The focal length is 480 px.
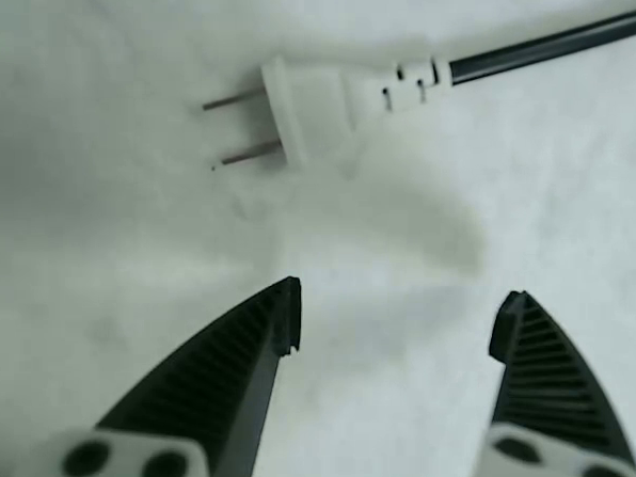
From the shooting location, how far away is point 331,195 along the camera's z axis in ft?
0.42

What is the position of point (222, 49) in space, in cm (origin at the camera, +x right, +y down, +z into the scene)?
(-2.2, -4.4, 11.3)

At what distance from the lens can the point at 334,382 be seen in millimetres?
153

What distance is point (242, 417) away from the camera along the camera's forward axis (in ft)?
0.28

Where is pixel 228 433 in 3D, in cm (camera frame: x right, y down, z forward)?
(-1.4, 3.1, 7.9)

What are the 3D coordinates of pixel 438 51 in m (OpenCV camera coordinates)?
(0.028, -0.044, 0.113)

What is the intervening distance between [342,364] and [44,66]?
11.4 cm

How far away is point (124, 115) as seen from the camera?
0.395 ft

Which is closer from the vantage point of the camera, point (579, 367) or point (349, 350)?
point (579, 367)

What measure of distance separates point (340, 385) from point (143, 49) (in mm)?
110

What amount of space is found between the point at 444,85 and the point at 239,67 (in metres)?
0.05

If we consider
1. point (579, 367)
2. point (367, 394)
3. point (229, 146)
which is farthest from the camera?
point (367, 394)

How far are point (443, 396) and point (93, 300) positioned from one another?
0.11 m

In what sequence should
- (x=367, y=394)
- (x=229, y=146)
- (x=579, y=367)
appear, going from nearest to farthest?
(x=579, y=367) → (x=229, y=146) → (x=367, y=394)

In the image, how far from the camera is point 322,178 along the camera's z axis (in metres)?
0.13

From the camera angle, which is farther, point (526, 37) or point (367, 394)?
point (367, 394)

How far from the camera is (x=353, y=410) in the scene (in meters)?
0.16

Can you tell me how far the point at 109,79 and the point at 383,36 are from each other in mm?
66

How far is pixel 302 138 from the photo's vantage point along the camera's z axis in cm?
11.2

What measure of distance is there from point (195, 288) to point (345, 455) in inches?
3.04

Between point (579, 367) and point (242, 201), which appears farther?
point (242, 201)

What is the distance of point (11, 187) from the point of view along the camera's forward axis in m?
0.13

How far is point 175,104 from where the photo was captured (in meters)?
0.12
